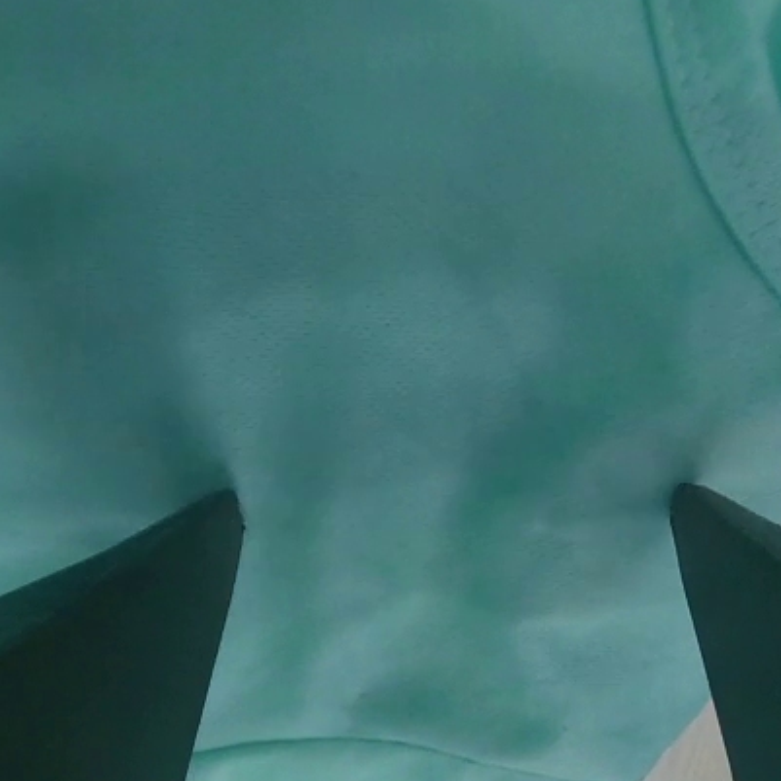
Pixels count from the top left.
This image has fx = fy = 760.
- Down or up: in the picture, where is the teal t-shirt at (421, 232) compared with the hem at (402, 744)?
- up
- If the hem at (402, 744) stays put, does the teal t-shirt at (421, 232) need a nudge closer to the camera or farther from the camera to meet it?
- farther
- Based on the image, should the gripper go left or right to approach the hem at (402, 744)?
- left
